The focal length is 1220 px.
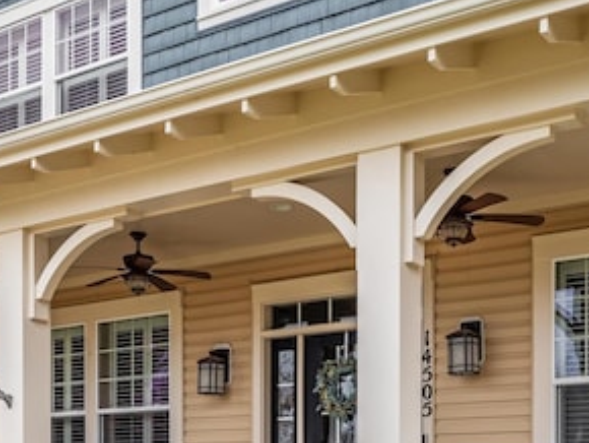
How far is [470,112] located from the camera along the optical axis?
651cm

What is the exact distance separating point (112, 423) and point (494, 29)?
6.11m

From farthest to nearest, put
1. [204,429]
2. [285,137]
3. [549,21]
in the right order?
[204,429]
[285,137]
[549,21]

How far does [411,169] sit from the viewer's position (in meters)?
6.76

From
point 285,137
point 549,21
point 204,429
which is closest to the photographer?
point 549,21

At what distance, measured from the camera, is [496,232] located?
8.50 metres

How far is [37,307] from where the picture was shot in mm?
8553

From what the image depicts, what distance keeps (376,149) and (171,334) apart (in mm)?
4156

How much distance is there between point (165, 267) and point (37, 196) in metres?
2.14

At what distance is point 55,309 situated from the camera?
11.4m

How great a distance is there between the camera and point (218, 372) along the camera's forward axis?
32.7ft

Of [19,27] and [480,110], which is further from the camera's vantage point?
[19,27]

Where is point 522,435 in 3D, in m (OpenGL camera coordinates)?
(1.54, -1.44, -8.13)

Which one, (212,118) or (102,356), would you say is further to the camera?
(102,356)

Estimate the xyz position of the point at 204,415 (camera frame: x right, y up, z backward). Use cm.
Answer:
(-76, -163, -1015)

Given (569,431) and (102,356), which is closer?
(569,431)

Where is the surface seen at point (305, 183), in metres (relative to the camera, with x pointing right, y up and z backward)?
(0.07, 0.23, -7.41)

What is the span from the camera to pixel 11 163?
8.27 meters

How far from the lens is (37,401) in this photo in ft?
27.8

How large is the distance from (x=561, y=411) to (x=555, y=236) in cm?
116

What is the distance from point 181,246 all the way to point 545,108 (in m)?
4.35

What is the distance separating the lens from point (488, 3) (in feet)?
19.7

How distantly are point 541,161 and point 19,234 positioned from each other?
3.73 meters
